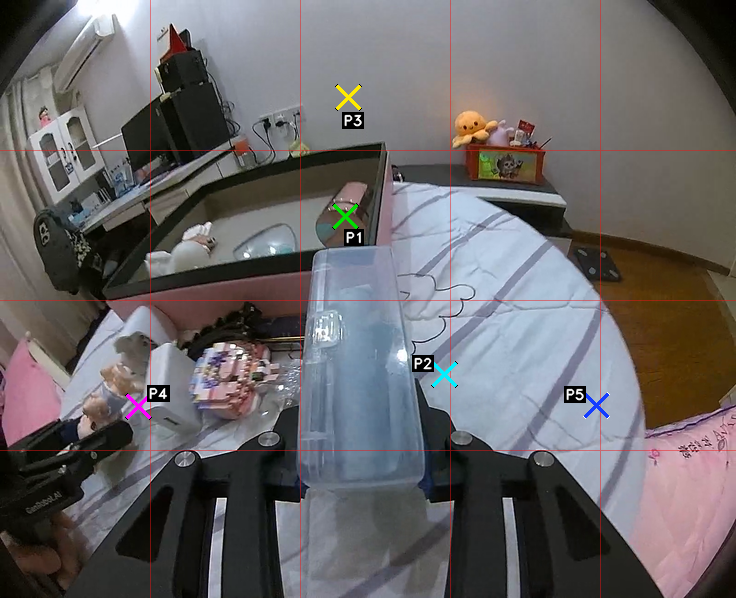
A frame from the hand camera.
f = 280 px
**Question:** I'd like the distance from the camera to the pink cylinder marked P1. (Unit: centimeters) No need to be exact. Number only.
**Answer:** 21

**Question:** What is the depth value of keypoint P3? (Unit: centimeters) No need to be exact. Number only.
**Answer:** 101

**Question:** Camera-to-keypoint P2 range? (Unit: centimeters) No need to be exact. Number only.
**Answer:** 15

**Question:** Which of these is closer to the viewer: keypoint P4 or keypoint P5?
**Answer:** keypoint P5

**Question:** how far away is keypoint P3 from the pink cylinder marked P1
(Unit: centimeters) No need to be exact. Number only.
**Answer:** 122

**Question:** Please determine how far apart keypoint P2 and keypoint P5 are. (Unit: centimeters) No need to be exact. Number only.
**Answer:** 9

